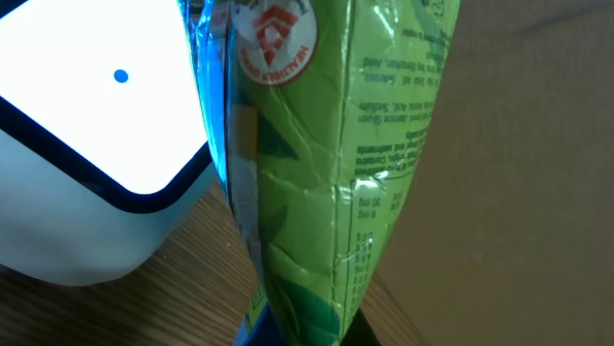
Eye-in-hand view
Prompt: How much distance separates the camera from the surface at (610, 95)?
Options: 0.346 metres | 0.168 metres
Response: 0.168 metres

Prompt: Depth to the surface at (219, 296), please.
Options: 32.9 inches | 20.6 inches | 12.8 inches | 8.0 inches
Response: 8.0 inches

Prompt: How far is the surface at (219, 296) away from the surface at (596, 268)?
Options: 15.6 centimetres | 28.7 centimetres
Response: 28.7 centimetres

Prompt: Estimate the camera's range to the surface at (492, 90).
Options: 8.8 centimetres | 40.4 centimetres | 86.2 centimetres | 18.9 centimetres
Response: 18.9 centimetres

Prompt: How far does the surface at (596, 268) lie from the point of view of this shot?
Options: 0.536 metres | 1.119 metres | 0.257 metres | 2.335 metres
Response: 0.257 metres

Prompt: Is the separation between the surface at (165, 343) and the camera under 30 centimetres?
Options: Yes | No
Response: Yes

